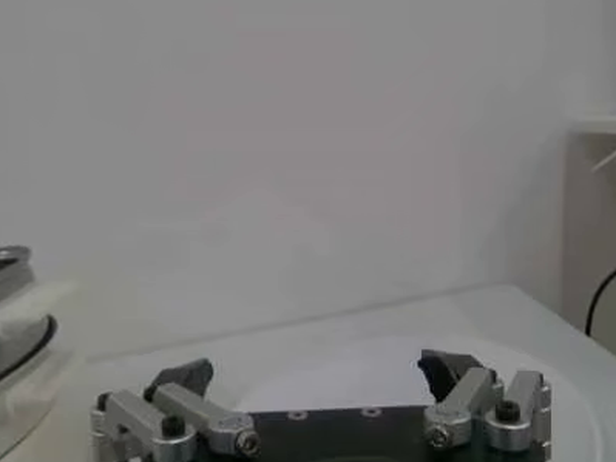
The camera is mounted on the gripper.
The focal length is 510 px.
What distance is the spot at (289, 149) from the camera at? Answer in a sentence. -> The camera is 71.5 cm from the spot at (289, 149).
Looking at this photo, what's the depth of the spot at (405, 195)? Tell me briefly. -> About 74.9 cm.
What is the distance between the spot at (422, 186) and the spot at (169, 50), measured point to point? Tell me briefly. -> 39.7 cm or so.
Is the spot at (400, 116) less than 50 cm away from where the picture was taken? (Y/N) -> N
